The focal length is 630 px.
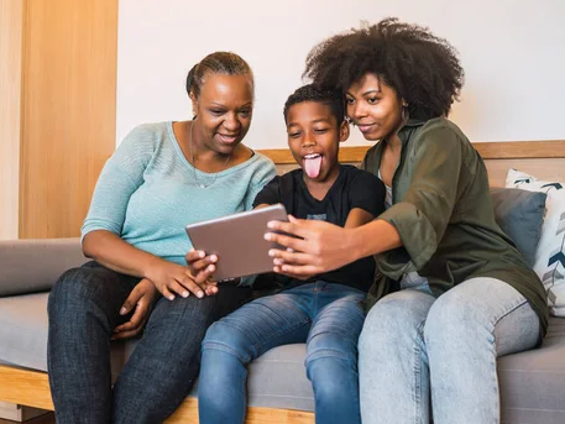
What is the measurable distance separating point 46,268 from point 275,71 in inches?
39.1

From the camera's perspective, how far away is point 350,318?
47.8 inches

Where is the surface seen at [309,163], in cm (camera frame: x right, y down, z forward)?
(6, -11, 144)

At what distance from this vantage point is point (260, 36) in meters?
2.17

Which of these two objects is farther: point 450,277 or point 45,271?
point 45,271

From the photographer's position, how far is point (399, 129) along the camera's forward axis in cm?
136

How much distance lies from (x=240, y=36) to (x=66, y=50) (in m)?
0.61

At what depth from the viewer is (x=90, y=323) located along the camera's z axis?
121 centimetres

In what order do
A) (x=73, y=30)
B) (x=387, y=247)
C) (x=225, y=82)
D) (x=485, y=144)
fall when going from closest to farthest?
(x=387, y=247), (x=225, y=82), (x=485, y=144), (x=73, y=30)

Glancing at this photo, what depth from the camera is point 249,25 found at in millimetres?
2186

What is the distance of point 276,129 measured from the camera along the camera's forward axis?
7.08 feet

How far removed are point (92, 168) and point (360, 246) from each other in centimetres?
155

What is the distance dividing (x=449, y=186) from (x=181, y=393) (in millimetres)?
629

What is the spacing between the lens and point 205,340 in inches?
46.9

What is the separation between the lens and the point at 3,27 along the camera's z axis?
2.01 metres

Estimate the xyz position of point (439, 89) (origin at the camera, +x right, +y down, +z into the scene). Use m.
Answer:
(0.34, -0.27, 1.40)

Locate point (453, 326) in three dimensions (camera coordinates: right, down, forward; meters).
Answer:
(0.27, 0.18, 1.03)

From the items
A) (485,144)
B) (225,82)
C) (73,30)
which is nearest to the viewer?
(225,82)

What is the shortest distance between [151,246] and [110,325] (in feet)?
0.92

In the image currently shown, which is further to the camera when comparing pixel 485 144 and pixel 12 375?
pixel 485 144

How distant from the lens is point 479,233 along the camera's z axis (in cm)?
124

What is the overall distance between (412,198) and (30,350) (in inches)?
36.0

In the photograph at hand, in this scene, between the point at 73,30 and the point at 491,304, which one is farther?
the point at 73,30
